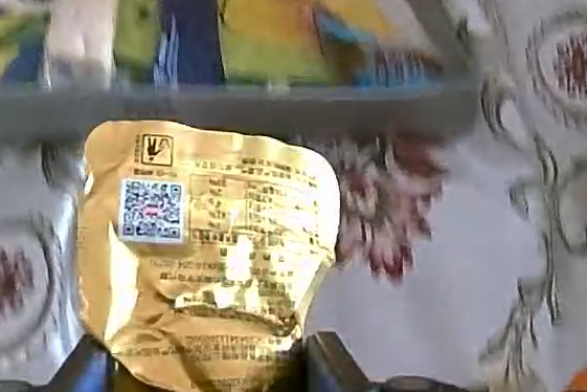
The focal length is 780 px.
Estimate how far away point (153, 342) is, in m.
0.140
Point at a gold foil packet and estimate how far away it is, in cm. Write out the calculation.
Pixel: (204, 239)
Edges: (81, 305), (305, 317)
Span in pixels = sqrt((305 - 81)^2 + (317 - 305)^2) = 224 px
Real span: about 4.3 cm
Distance = focal length * real span / span in pixels = 780 * 4.3 / 224 = 15.0 cm
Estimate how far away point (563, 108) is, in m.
0.427
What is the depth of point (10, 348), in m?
0.293
